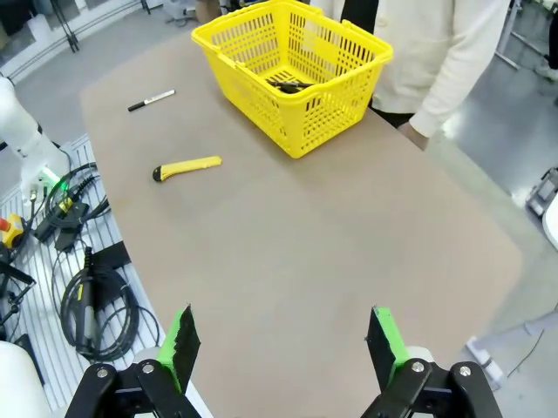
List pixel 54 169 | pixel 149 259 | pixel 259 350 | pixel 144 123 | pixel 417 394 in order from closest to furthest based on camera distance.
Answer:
1. pixel 417 394
2. pixel 259 350
3. pixel 149 259
4. pixel 144 123
5. pixel 54 169

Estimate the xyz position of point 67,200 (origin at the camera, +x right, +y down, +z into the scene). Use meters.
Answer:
(-0.611, -0.048, 0.772)

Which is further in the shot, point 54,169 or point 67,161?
point 67,161

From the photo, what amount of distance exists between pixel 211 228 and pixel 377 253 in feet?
0.952

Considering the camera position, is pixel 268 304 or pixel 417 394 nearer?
pixel 417 394

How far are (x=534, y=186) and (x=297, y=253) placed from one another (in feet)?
6.461

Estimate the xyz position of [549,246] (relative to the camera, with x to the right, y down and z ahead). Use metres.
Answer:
(1.604, 0.170, 1.378)

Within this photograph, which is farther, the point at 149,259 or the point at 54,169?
the point at 54,169

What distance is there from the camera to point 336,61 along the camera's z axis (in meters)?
0.614

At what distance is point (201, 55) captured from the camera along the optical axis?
850 millimetres

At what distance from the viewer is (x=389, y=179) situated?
0.574 metres

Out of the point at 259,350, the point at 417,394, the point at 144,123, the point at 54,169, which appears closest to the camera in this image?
the point at 417,394

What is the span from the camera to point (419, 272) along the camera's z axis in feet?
1.586

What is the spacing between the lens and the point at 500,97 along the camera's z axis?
6.570 ft

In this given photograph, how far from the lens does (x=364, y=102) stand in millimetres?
576

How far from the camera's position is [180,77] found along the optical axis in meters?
0.799

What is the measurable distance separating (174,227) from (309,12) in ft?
1.751

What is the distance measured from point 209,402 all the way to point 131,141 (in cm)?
59.3

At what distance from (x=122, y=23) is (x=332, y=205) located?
4096 millimetres

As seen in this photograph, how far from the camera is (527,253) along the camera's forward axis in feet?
4.531

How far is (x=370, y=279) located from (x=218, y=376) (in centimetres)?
28.2

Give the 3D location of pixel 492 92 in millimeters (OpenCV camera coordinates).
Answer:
(1736, -1018, 2029)

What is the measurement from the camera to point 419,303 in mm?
458
